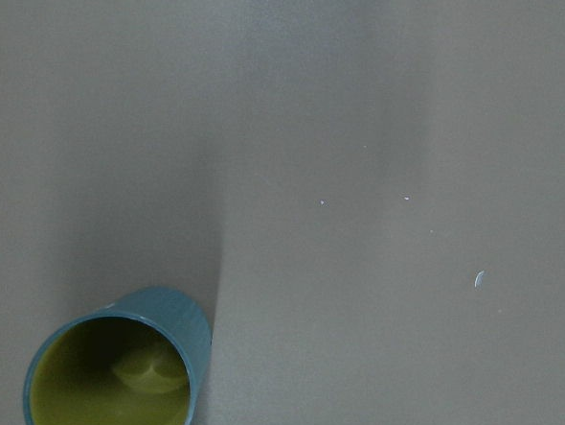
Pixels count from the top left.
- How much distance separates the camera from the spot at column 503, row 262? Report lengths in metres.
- 0.328 metres
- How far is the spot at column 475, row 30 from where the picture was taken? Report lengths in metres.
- 0.327 metres
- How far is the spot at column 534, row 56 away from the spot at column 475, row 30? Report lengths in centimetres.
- 4.9 centimetres
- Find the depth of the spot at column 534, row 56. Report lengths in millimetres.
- 329 millimetres
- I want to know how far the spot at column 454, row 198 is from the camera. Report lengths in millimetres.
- 326 millimetres
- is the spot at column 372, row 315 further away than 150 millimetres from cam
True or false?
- true
